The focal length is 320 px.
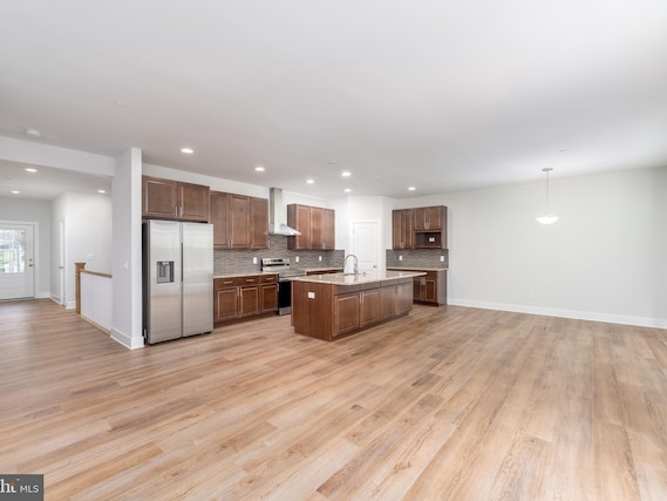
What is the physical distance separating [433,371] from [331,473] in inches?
75.5

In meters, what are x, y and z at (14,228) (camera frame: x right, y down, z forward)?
(-8.22, -0.57, 8.35)

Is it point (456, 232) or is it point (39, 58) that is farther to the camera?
point (456, 232)

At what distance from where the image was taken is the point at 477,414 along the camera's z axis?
258cm

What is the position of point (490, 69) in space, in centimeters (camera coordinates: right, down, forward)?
(119, -137, 241)

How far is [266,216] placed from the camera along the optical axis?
22.0 feet

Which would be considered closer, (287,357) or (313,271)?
(287,357)

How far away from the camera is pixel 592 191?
587 centimetres

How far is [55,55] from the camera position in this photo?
226 cm

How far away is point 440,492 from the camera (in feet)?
5.77

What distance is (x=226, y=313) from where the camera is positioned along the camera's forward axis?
5.60 metres

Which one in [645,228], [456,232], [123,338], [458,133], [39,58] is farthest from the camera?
[456,232]

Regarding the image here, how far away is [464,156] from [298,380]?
12.5ft

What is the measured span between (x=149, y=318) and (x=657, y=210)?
8.25m

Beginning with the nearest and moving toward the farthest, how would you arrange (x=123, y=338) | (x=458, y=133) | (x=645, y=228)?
(x=458, y=133), (x=123, y=338), (x=645, y=228)

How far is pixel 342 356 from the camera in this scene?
13.1ft

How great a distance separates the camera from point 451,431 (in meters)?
2.35

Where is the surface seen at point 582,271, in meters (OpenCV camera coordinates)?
(4.71, 0.40, 5.99)

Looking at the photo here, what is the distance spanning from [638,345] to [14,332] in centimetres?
930

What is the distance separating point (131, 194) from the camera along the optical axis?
4365 millimetres

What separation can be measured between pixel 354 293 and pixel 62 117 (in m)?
4.07

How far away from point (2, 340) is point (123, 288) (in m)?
1.93

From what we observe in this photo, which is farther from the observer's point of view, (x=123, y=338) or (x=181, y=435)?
(x=123, y=338)
